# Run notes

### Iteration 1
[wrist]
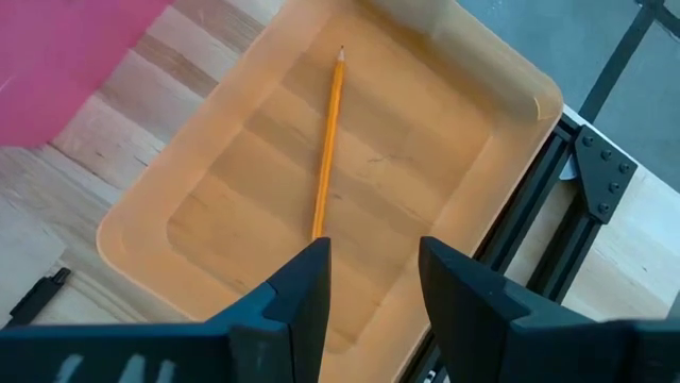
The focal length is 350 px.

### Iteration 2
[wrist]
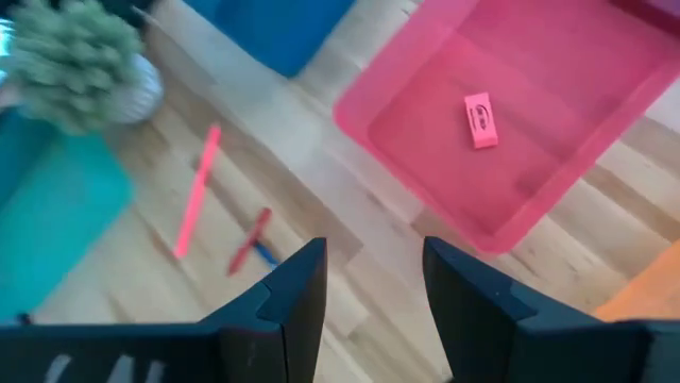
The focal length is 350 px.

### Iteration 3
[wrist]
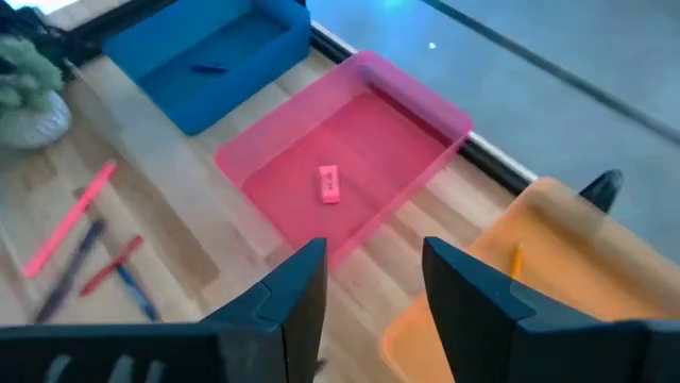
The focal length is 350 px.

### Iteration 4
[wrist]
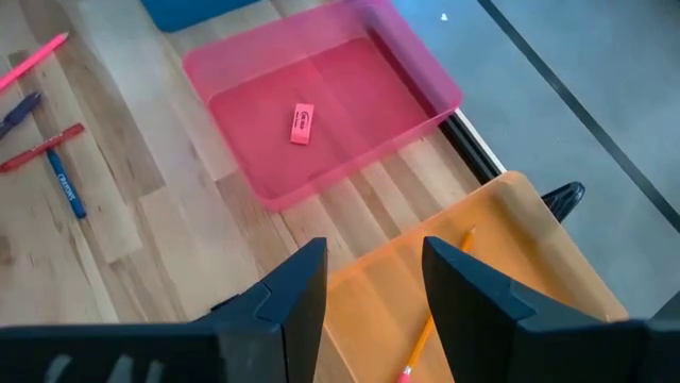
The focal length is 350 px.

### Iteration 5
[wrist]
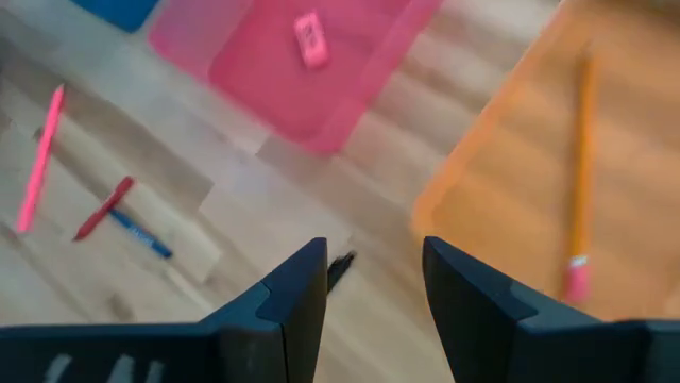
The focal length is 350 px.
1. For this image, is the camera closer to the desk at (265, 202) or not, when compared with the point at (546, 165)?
No
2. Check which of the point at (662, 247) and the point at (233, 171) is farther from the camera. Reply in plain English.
The farther one is the point at (233, 171).
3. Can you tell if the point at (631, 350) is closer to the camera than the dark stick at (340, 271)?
Yes
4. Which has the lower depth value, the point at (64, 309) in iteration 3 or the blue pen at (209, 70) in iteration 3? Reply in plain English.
Closer: the point at (64, 309) in iteration 3
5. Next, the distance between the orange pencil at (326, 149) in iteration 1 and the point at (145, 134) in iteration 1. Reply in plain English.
About 5.3 inches, straight-line.
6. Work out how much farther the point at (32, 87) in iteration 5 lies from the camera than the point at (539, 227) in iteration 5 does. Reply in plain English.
by 5.3 inches
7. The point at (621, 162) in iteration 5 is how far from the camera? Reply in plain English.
The camera is 10.2 inches from the point at (621, 162) in iteration 5.
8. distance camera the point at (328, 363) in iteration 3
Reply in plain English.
13.7 inches.
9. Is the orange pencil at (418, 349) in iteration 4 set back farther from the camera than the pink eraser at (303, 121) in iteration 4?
No
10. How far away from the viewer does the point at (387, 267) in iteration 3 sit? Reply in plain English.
15.4 inches, roughly.
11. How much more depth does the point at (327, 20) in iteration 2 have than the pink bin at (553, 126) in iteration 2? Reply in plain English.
Estimated 2.5 inches.
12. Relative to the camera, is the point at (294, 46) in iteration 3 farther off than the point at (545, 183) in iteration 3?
Yes
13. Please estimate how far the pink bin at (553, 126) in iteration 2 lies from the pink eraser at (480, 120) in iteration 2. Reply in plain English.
It's about 2.5 inches.
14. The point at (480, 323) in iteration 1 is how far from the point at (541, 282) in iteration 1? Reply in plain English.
About 10.4 inches.
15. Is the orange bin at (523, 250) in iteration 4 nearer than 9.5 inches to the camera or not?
No
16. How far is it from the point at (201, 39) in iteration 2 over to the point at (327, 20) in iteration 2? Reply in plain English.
About 7.3 inches.
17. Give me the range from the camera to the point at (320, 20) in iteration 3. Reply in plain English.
About 76.4 inches from the camera.
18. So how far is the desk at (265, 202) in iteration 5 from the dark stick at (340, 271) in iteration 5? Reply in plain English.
Straight line: 3.6 inches.
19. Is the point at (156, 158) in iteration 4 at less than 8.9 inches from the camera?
No
